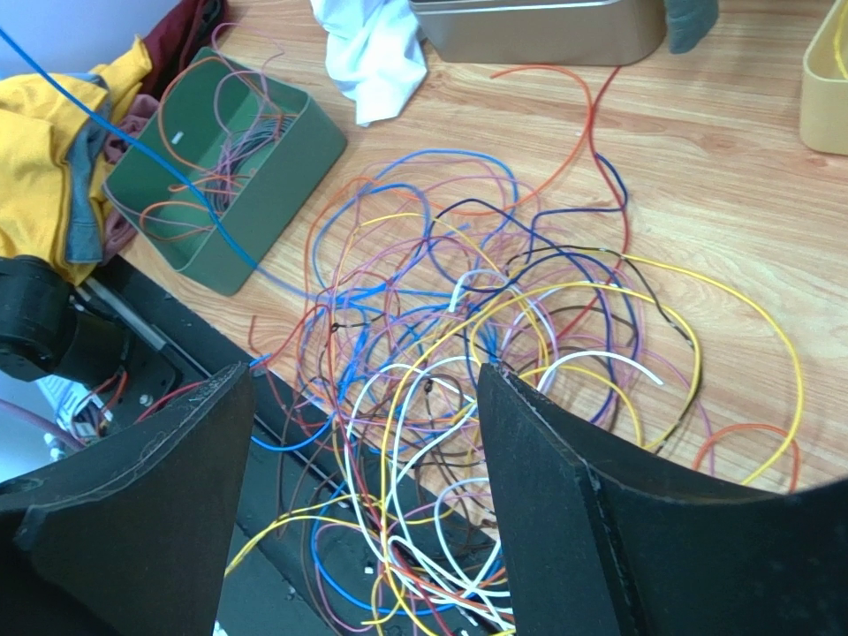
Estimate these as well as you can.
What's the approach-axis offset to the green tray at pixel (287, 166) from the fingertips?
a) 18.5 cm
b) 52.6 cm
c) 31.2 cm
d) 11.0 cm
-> c
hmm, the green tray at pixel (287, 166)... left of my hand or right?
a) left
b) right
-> a
